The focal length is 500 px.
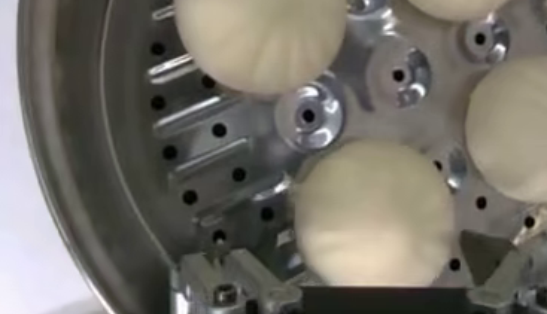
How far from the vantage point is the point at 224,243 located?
0.789ft

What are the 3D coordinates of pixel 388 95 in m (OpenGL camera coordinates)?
(0.058, 0.031, -0.245)

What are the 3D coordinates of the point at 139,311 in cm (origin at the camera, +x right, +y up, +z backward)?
(-5.1, -6.0, -20.5)

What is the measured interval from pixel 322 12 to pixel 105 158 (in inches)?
4.09

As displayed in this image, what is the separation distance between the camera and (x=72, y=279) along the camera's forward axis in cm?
38.4

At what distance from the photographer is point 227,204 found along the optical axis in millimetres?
238

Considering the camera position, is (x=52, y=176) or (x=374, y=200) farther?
(x=374, y=200)

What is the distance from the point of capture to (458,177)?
0.817 feet

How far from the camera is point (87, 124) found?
0.19 m

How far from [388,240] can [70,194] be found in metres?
0.14

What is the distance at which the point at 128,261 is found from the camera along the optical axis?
217 millimetres

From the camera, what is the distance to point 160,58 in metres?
0.23

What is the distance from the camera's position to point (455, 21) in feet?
0.78

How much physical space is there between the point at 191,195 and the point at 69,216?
7.7 cm

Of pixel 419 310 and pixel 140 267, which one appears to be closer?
pixel 419 310

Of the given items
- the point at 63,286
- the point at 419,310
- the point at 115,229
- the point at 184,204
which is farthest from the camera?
the point at 63,286

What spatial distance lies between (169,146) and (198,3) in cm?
7.1

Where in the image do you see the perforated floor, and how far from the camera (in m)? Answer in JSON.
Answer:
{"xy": [313, 121], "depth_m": 0.242}
